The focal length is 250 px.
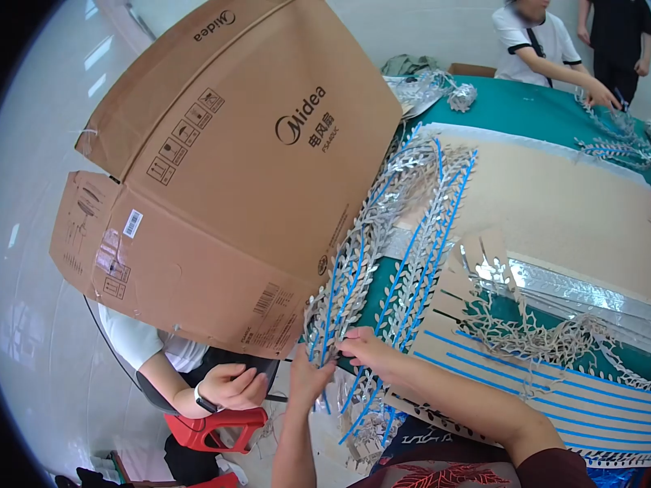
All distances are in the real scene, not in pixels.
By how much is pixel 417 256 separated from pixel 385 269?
0.259 feet

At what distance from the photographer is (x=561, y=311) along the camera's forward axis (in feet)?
0.981

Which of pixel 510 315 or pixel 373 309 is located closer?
pixel 510 315

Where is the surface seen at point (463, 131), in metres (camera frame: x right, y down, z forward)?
(0.399, -0.342, 0.610)

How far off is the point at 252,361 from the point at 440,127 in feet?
3.215

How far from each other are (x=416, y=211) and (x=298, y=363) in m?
0.422

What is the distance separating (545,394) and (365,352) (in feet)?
1.138

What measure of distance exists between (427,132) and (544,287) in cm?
56.5

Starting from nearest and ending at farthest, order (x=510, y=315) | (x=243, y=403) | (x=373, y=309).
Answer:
1. (x=243, y=403)
2. (x=510, y=315)
3. (x=373, y=309)

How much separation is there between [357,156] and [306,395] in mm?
503

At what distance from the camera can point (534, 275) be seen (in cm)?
35.4

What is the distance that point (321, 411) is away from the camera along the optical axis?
3.062 ft

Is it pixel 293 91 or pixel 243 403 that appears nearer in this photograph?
pixel 243 403

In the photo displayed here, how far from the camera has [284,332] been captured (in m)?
0.514

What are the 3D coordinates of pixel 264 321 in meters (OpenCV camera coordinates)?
(-0.125, 0.154, 0.479)

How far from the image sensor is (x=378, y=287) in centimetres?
52.5

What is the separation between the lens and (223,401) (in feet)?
1.008

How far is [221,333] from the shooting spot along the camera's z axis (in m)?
0.423

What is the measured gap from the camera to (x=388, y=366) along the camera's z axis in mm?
331

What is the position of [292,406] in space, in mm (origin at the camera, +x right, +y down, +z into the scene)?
(-66, 281, 367)

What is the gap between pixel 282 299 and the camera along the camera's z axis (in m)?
0.486

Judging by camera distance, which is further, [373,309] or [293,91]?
[373,309]

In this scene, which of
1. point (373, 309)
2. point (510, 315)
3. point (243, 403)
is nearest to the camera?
point (243, 403)
